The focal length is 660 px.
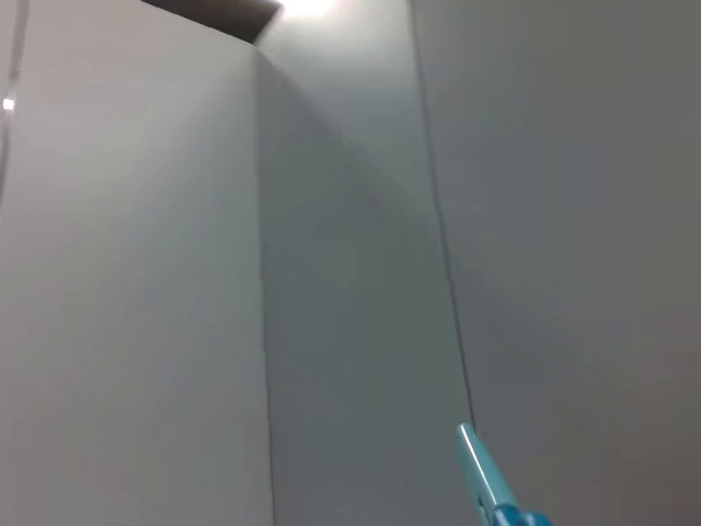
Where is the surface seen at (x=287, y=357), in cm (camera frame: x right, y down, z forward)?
(-9.8, 13.0, 92.5)

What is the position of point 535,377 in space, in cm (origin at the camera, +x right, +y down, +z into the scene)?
(15.4, 9.8, 57.7)

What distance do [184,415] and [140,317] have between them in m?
0.143

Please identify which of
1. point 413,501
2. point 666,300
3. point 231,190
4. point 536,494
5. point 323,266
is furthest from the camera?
point 231,190

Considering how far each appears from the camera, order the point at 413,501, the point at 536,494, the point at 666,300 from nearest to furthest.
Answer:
the point at 666,300, the point at 536,494, the point at 413,501

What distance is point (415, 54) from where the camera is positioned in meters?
0.773

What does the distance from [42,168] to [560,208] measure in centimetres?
66.6

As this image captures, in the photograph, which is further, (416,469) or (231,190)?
(231,190)

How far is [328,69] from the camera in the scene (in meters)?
0.940

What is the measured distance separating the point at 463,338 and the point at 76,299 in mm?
499

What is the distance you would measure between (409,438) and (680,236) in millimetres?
343

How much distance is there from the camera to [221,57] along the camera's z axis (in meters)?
1.126

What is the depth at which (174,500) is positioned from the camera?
82.9cm

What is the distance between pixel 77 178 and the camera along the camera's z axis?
902 millimetres

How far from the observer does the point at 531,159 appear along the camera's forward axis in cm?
60.9

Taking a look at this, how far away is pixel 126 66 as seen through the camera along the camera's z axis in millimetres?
1010

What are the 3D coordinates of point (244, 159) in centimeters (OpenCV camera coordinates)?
(-18.4, -17.1, 108.1)

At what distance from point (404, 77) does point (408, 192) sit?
14.4cm

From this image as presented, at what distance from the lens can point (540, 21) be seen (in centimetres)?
62.2

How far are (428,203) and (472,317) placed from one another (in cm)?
14.4

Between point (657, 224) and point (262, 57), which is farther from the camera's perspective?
point (262, 57)

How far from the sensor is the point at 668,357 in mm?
486

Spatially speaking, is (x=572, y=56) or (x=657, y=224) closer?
(x=657, y=224)
